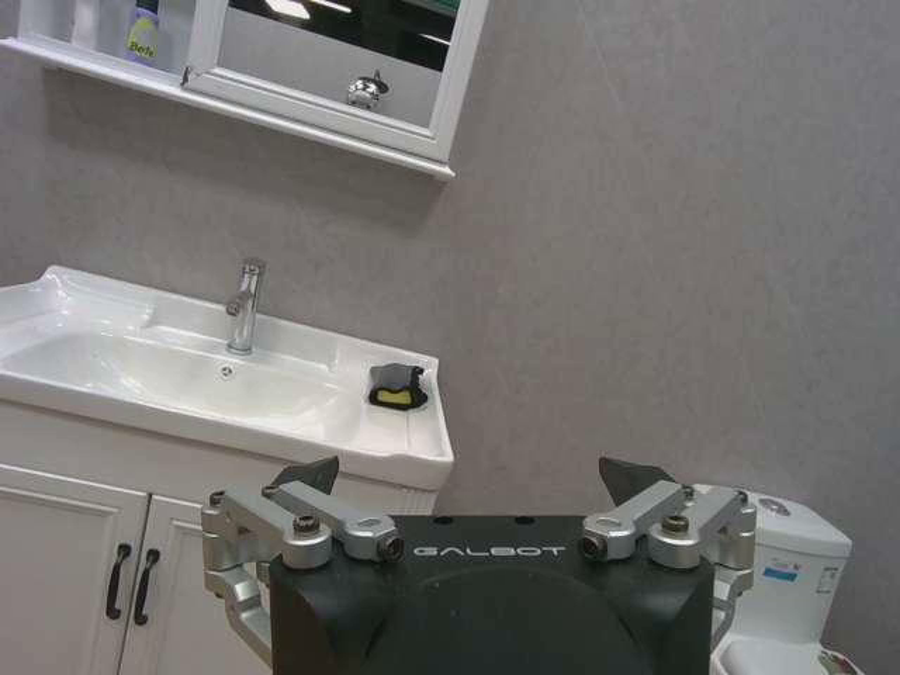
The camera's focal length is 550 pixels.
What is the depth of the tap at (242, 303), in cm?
111.2
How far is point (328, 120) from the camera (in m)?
0.969
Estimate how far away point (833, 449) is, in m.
1.332
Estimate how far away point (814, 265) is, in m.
1.222
